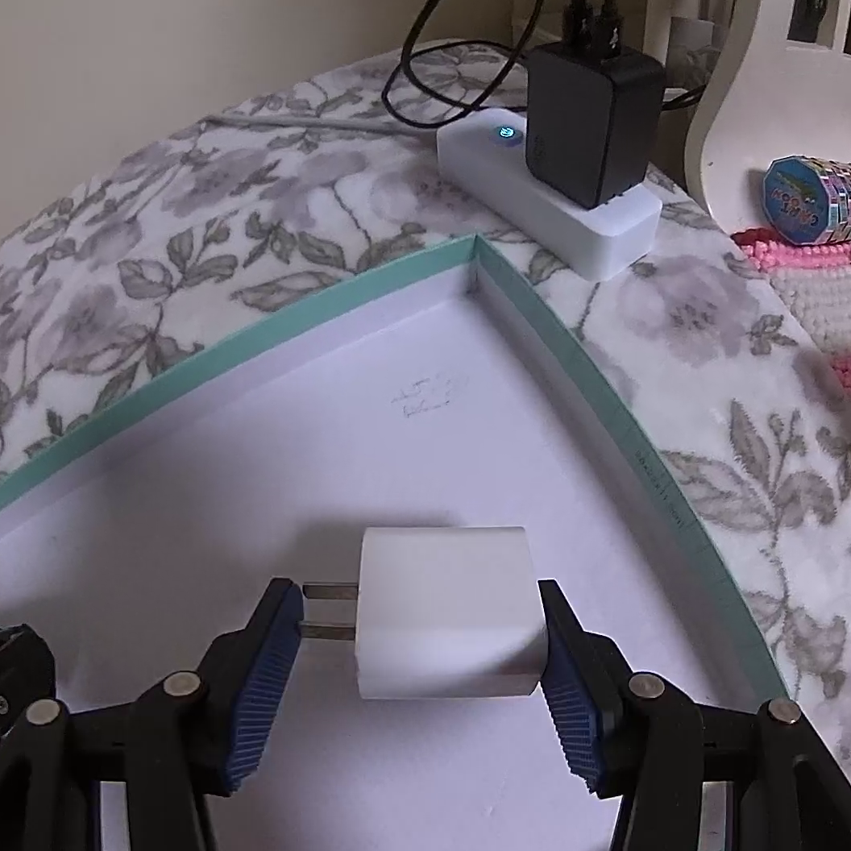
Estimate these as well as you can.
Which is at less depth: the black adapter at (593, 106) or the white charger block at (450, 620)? the white charger block
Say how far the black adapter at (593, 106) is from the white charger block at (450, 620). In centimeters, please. 16.7 cm
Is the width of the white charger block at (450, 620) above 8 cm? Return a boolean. false
